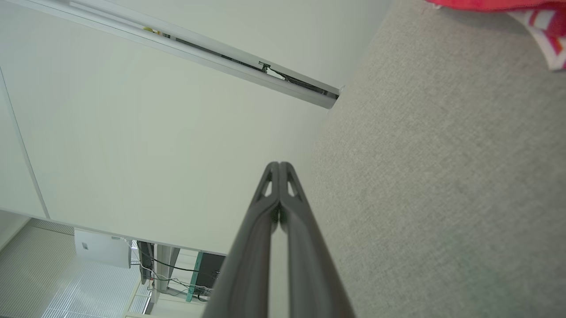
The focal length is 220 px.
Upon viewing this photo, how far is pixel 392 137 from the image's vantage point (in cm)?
20.2

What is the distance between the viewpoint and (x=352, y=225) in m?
0.22

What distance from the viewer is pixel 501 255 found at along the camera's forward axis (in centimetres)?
10.5

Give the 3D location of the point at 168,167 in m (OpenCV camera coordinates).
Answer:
(-0.439, 0.045, 0.843)

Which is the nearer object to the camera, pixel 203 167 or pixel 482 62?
pixel 482 62

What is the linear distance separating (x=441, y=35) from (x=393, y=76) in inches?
2.22

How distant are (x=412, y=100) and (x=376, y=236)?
125 millimetres

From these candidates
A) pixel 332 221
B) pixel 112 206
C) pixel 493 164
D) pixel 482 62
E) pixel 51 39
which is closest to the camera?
pixel 493 164

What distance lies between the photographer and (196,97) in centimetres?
68.0

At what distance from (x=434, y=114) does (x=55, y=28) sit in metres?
0.85

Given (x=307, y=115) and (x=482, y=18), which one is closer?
(x=482, y=18)

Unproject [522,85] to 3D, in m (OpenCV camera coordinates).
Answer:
(0.136, -0.039, 0.115)

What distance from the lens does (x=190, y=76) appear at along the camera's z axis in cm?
64.0

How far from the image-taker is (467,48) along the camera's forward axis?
154 millimetres

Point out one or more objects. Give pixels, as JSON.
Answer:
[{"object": "garment", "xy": [522, 9]}]

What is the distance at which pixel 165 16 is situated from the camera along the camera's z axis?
1.809 feet

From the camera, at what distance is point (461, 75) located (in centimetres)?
15.3

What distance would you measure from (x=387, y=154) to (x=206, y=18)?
58.0cm
